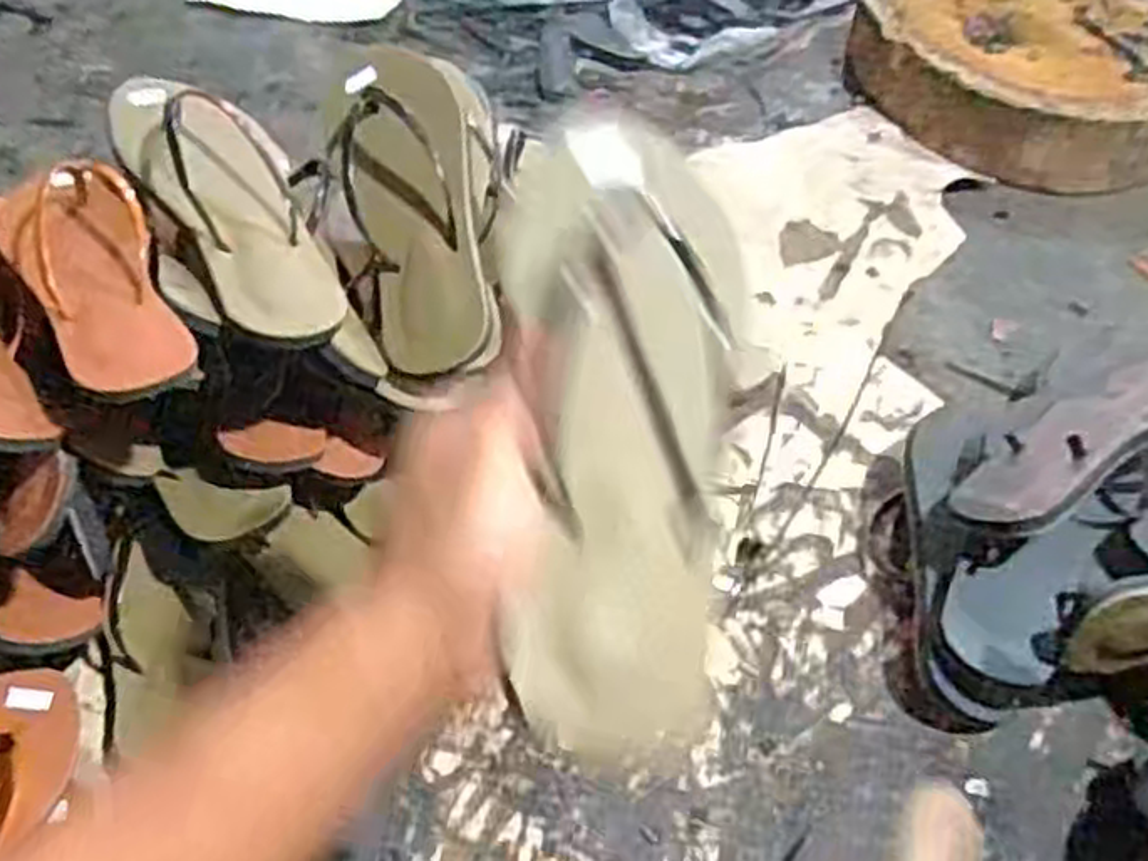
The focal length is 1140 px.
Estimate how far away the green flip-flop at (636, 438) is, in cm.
40.2
